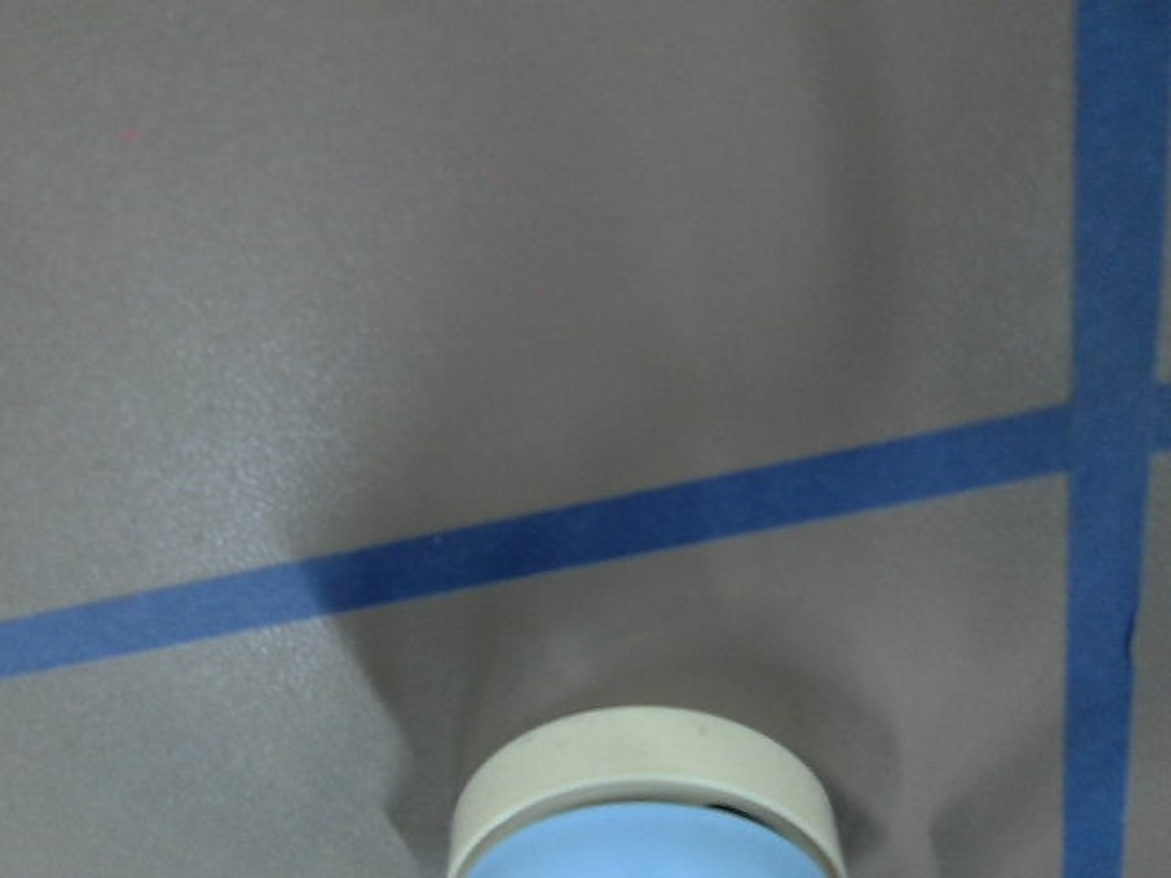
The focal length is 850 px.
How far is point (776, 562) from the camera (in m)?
0.122
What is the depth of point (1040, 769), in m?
0.141
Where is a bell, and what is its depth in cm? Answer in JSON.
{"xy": [646, 796], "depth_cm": 12.1}
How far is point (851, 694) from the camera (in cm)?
13.4
